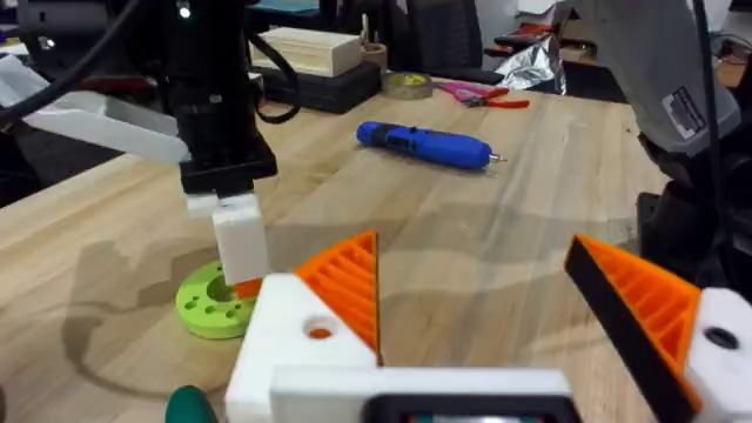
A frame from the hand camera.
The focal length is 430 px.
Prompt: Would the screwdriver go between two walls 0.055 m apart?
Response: Yep

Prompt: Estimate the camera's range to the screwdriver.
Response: Roughly 0.588 m

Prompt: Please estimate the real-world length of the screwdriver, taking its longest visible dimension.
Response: Roughly 0.224 m

